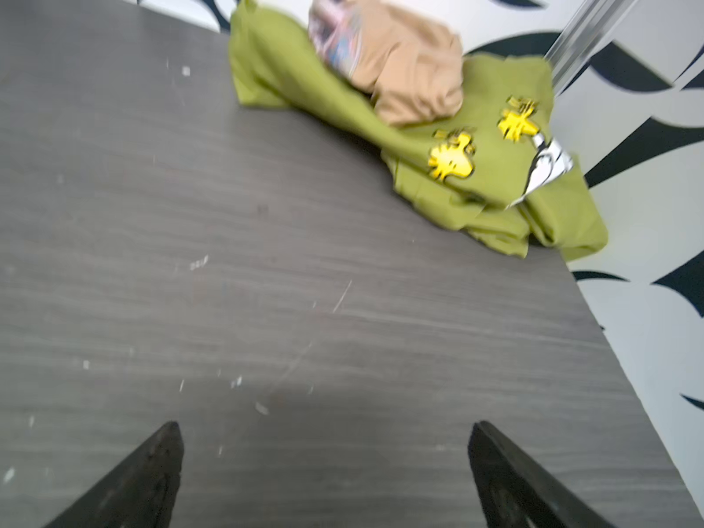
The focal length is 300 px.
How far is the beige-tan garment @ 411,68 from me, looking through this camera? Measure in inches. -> Its depth is about 8.7 inches.
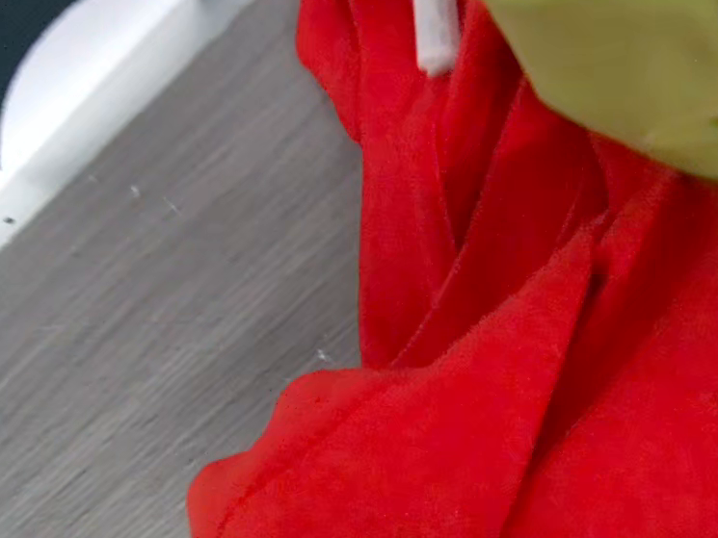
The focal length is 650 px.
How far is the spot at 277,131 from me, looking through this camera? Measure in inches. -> Its depth is about 8.1 inches.
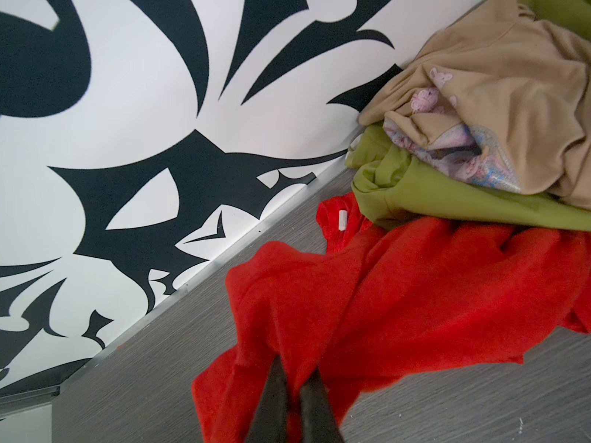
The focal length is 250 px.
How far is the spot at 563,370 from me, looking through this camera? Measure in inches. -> Its depth is about 8.7 inches.
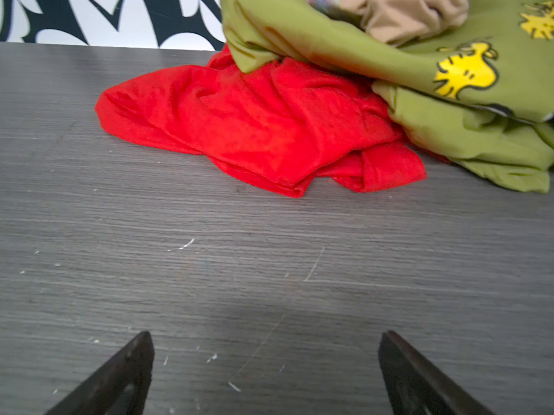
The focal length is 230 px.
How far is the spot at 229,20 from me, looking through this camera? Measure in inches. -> Its depth is about 8.6 inches.
